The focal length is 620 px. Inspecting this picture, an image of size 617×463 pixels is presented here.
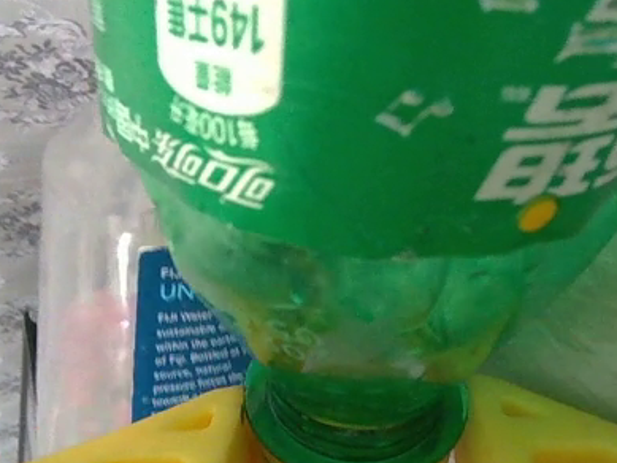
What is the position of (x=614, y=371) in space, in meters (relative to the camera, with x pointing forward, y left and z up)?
(0.080, -0.040, -0.019)

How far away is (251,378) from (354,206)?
1.73 inches

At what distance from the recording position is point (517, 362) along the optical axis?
9.6cm

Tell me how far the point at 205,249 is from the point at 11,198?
1.047 ft

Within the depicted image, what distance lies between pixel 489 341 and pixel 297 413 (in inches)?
1.11

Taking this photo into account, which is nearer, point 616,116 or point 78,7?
point 616,116

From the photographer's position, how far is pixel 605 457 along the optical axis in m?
0.070

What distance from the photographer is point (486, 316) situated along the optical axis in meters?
0.063

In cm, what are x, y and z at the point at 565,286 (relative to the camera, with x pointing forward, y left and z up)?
(6.7, -2.8, -0.6)

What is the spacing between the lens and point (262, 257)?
61mm

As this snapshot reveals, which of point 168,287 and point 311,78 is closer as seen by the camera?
point 311,78

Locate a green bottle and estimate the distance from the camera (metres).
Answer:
(427,40), 0.045 metres

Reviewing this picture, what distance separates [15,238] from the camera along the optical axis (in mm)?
375

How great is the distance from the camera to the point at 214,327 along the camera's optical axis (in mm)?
114

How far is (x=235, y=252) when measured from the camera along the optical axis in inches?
2.45

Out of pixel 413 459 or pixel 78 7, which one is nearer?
pixel 413 459

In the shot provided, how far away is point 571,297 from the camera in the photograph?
8.5 cm

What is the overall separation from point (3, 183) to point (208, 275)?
12.07 inches
